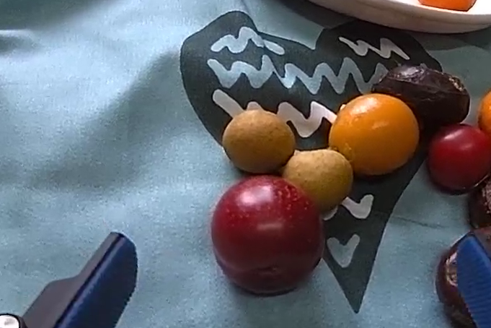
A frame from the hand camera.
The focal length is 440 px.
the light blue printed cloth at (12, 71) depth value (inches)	7.1
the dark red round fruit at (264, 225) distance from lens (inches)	5.3
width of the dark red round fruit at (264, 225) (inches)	1.5
